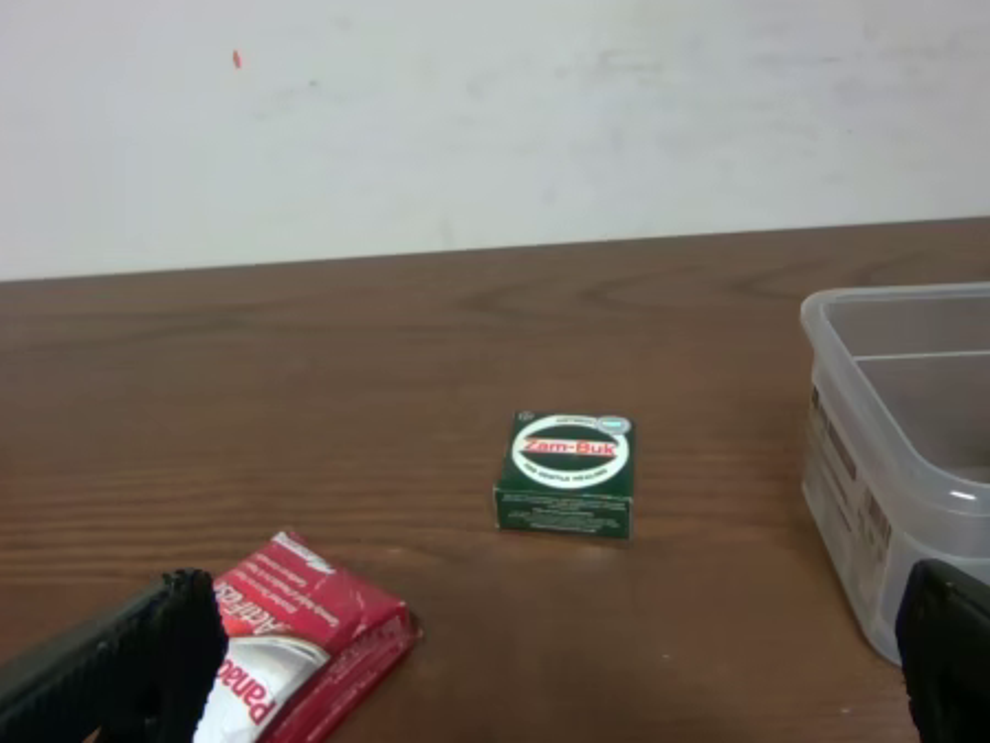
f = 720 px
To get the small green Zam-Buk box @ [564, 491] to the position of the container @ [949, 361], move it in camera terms 175 mm to the right, 58 mm up and 3 mm forward.
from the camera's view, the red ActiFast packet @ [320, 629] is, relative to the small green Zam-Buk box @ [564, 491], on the left.
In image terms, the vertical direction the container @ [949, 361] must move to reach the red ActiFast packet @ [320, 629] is down.
